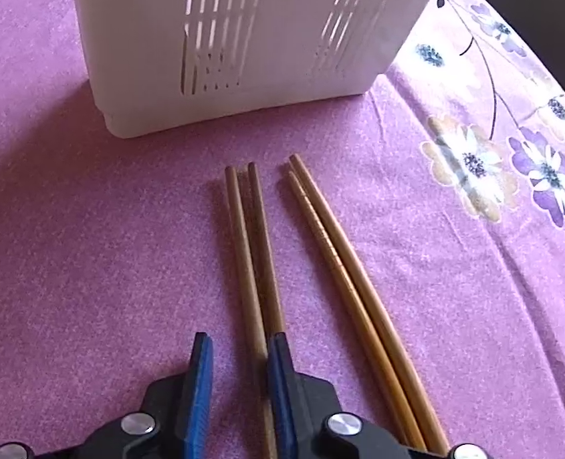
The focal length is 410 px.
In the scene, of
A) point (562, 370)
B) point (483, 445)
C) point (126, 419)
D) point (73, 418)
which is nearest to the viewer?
point (126, 419)

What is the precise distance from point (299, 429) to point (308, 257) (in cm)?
8.1

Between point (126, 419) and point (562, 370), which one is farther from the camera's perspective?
point (562, 370)

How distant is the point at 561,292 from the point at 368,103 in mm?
145

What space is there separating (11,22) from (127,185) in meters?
0.14

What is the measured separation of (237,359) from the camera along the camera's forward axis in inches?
5.16

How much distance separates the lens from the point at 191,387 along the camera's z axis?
92mm

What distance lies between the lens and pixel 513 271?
0.18 metres

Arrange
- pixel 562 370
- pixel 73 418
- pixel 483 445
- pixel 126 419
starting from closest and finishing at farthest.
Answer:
pixel 126 419, pixel 73 418, pixel 483 445, pixel 562 370

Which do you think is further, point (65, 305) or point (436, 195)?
point (436, 195)

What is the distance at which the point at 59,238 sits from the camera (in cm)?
13.3

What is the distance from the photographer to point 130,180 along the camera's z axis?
0.490 ft

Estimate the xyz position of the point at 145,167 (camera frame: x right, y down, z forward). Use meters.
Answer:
(-0.053, -0.025, 0.154)

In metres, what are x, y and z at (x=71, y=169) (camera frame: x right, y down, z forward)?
(-0.082, -0.025, 0.145)

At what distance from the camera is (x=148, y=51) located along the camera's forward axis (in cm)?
11.9

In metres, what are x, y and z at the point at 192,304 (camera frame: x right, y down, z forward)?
(-0.030, 0.025, 0.135)

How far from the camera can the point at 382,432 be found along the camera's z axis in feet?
0.25

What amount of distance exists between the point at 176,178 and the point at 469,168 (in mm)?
148

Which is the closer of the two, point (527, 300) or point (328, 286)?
point (328, 286)

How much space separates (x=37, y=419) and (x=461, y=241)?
0.606 ft

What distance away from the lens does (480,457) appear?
0.218ft

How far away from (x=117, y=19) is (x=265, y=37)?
0.175 ft

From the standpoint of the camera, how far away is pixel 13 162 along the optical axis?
0.14 m
